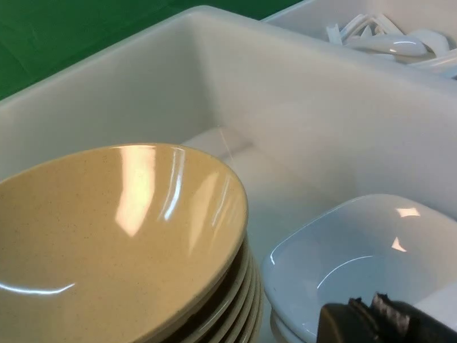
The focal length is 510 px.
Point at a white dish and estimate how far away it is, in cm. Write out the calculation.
Position in the image: (384, 246)
Edges: (272, 306), (449, 217)
Size in the image = sqrt((449 - 272)^2 + (306 - 217)^2) = 198 px
Real size ≈ 12.9 cm
Depth = focal length * real size / size in the image = 510 * 12.9 / 198 = 33.2 cm
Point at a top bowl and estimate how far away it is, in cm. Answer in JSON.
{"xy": [68, 266], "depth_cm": 38.2}
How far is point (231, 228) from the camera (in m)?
0.30
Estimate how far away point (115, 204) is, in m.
0.39
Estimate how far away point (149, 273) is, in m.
0.36
